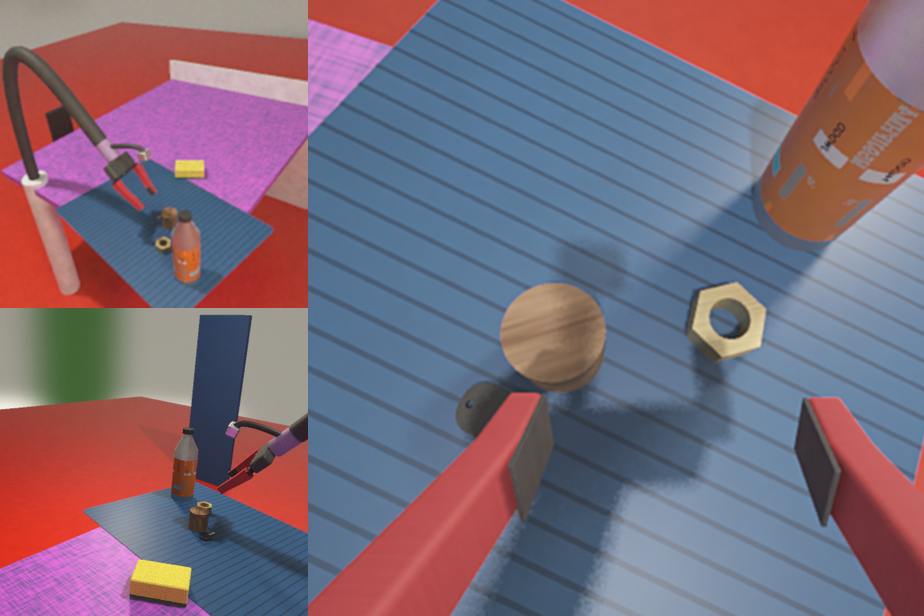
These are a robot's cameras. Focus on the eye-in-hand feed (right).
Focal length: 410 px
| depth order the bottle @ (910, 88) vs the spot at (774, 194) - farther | the spot at (774, 194) |
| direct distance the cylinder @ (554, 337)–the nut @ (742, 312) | 4.3 inches |
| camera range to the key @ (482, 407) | 8.8 inches |
